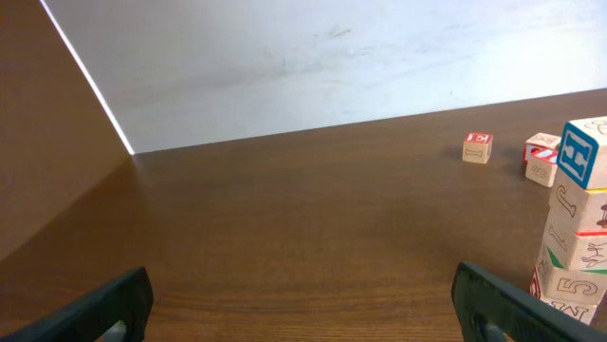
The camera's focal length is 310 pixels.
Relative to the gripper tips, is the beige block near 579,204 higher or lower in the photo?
In the photo, the beige block near 579,204 appears higher than the gripper tips.
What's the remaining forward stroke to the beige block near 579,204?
7.4cm forward.
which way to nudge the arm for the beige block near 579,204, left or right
Right, I think.
